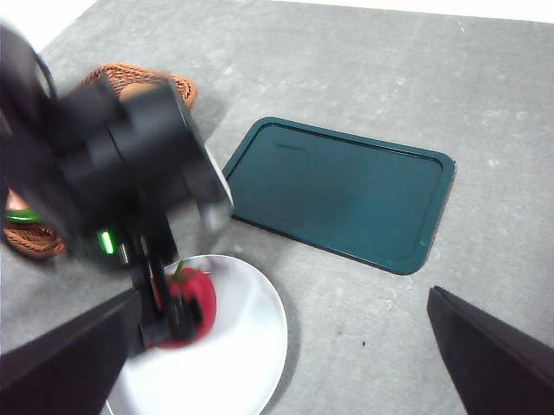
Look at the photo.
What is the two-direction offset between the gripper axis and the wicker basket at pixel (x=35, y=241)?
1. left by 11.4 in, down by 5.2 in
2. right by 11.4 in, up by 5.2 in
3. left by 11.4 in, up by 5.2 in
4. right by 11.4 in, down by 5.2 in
1
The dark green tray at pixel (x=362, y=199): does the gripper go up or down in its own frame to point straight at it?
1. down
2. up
1
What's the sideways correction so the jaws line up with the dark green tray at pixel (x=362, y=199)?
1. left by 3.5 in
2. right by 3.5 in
2
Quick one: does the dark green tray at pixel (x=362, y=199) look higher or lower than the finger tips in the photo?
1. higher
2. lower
1
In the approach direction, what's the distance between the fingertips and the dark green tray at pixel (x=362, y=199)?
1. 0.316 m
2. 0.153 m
1
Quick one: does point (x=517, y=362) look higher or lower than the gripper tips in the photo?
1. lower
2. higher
1
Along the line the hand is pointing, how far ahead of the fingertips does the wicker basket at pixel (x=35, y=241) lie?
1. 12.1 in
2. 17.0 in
1
